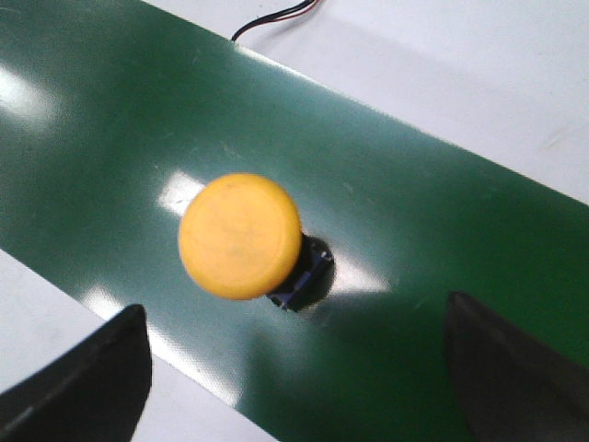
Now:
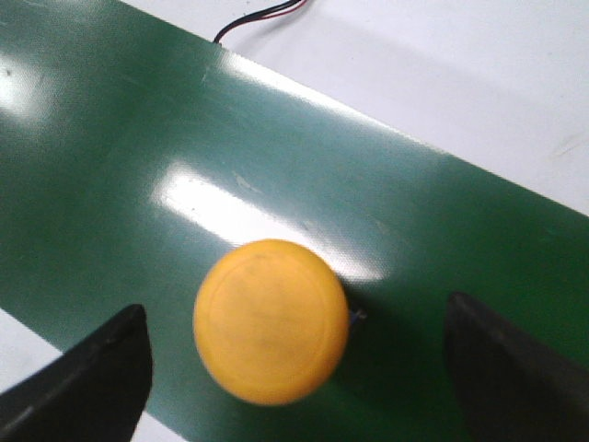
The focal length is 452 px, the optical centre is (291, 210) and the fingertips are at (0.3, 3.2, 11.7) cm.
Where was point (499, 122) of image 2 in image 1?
[491, 115]
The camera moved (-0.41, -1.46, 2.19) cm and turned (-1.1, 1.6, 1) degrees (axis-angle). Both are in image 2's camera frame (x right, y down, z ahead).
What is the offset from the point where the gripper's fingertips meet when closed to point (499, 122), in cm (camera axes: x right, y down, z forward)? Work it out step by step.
Match in image 1: (491, 115)
Lens distortion: small
With the camera's turn undone = (491, 115) rotated by (1.1, -1.6, -1) degrees = (475, 104)
Shift in x = 475 − 499 = -24 px
Pixels from centre = 475 − 291 = 184 px
Depth = (focal length × move right − pixels from centre × move ahead) / shift = (452 × (-0.41) − 184 × 2.19) / (-24) = (-185.32 − 402.96) / (-24) = -588.28 / (-24) = 24.5 cm
Right of the camera ≈ 11.1 cm
Down from the camera ≈ -4.7 cm
Offset = (right, down, depth) − fingertips = (11.1, -4.7, 24.5) − (0.3, 3.2, 11.7) = (10.8, -7.9, 12.8) cm
Between the fingers? no
